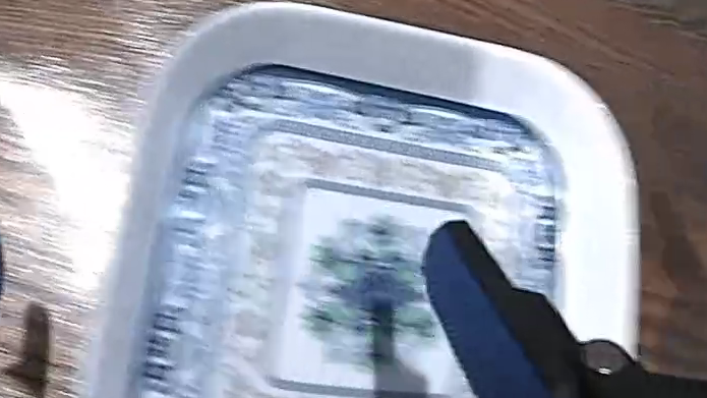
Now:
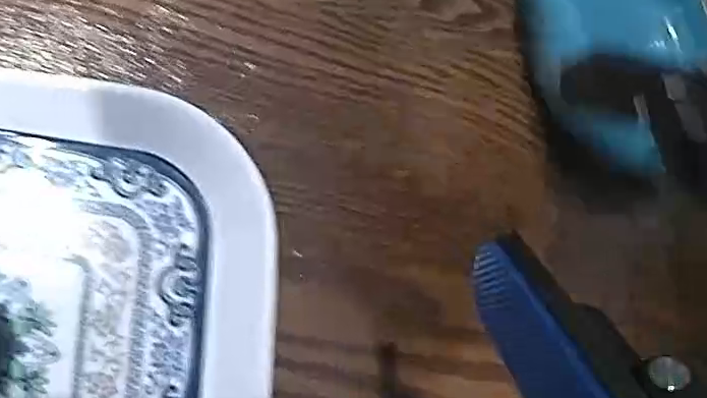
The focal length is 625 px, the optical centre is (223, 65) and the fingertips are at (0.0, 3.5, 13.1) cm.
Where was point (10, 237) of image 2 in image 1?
[405, 190]
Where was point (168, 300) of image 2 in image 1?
[536, 246]
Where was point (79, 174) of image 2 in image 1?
[459, 132]
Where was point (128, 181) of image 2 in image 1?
[500, 139]
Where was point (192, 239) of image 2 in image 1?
[550, 191]
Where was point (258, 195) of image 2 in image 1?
[619, 151]
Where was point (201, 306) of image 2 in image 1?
[559, 251]
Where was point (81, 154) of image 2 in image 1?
[460, 113]
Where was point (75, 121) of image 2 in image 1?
[461, 84]
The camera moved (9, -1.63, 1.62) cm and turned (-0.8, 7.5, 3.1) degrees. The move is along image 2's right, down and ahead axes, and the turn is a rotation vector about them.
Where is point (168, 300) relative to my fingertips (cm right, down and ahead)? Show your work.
In image 1: (536, 246)
Lens distortion: too large to triangulate
Estimated depth ≈ 16.5 cm
Right of the camera ≈ -1.5 cm
Down from the camera ≈ 6.6 cm
Offset = (right, down, depth) - fingertips = (-1.5, 6.6, 16.5) - (0.0, 3.5, 13.1) = (-1.5, 3.1, 3.4) cm
Would the fingertips close on that exact spot? no
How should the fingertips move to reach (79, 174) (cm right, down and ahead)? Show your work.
In image 1: (459, 132)
Lens distortion: small
Corrected for the turn = (459, 132) rotated by (0.8, -7.5, -3.1) degrees = (372, 111)
Shift in x = 372 - 79 = 293 px
Pixels from centre = 372 - 223 = 149 px
Depth = (focal length × move right - pixels from centre × move ahead) / shift = (625 × 9 - 149 × 1.62) / 293 = (5625 - 241.38) / 293 = 5383.62 / 293 = 18.4 cm
Right of the camera ≈ -4.4 cm
Down from the camera ≈ 3.3 cm
Offset = (right, down, depth) - fingertips = (-4.4, 3.3, 18.4) - (0.0, 3.5, 13.1) = (-4.4, -0.2, 5.3) cm
Would the fingertips close on that exact spot? no
